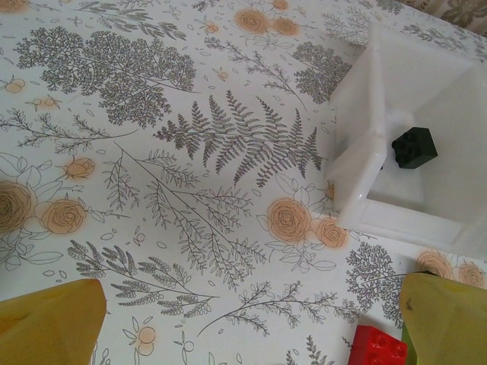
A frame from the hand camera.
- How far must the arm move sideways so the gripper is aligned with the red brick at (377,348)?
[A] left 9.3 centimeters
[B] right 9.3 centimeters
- B
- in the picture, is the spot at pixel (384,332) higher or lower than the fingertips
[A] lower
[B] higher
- A
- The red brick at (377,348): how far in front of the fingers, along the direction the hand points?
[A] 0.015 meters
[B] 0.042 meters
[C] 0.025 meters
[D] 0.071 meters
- D
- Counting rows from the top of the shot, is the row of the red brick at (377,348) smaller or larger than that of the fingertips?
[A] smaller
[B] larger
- B
